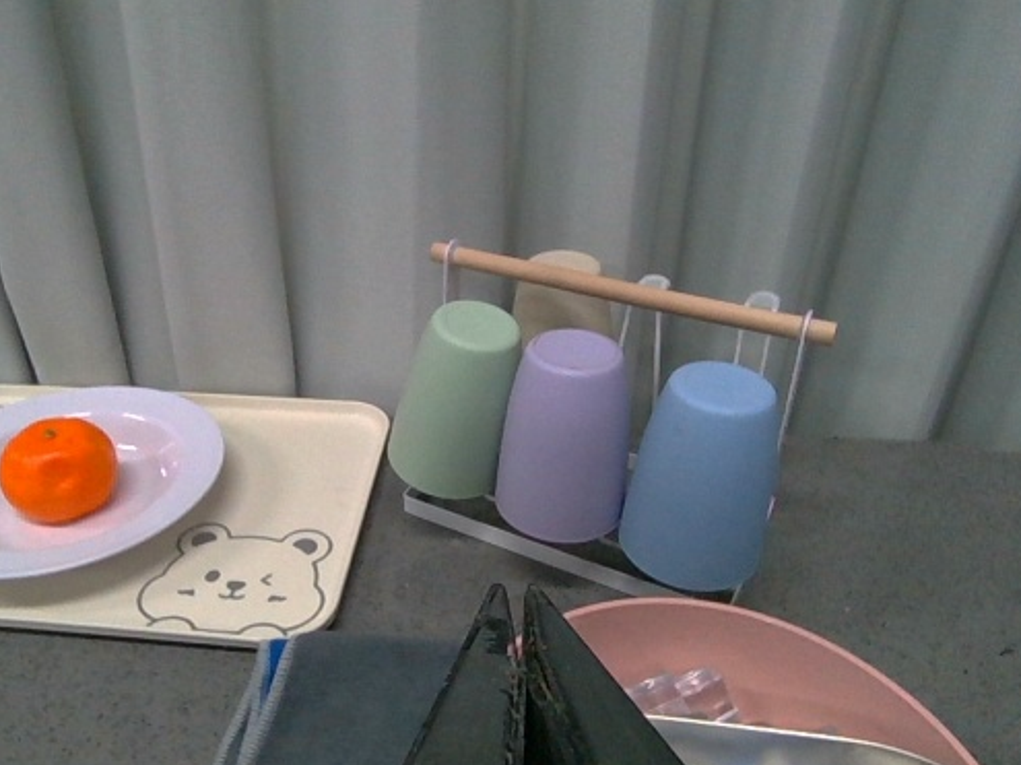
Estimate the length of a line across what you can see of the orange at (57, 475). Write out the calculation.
Physical size ~ 7.2 cm
Endpoints: (57, 417), (57, 522)
Size in the image = 522 - 417 = 105 px
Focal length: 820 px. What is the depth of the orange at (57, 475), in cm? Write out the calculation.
Distance from the camera = focal length * physical size / size in the image = 820 * 7.2 / 105 = 56.2 cm
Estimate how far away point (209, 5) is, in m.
0.53
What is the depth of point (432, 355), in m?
0.48
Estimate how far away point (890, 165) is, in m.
0.61
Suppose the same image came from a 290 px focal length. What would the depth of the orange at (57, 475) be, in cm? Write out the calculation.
Distance from the camera = focal length * physical size / size in the image = 290 * 7.2 / 105 = 19.9 cm
